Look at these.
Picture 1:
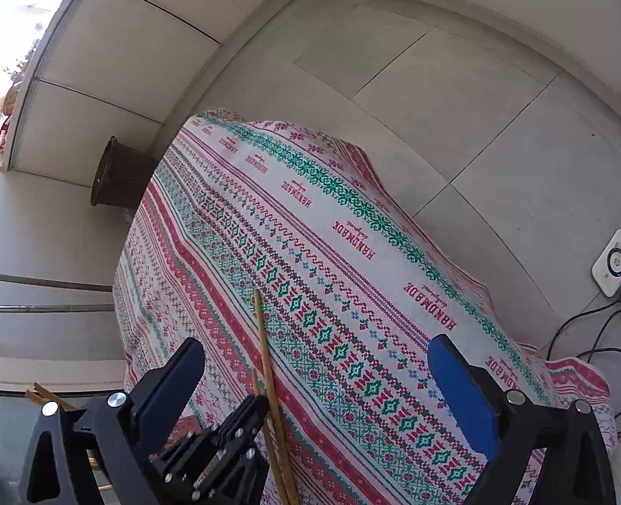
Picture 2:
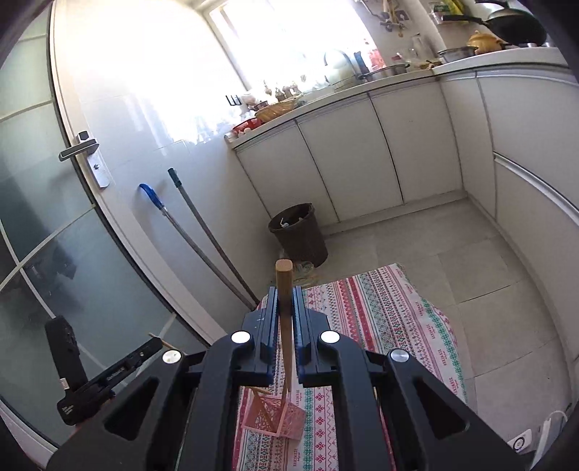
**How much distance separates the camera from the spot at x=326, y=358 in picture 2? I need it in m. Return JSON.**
{"result_m": 0.07}

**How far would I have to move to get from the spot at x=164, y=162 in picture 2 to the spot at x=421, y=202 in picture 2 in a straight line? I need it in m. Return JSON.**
{"result_m": 1.30}

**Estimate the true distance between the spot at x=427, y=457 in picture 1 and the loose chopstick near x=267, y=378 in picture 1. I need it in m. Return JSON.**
{"result_m": 0.15}

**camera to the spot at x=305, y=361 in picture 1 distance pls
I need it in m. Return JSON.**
{"result_m": 0.21}

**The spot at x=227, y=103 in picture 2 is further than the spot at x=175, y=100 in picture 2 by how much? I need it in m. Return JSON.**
{"result_m": 0.43}

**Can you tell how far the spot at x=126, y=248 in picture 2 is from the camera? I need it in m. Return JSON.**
{"result_m": 0.45}

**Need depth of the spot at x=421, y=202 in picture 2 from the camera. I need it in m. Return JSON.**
{"result_m": 1.10}

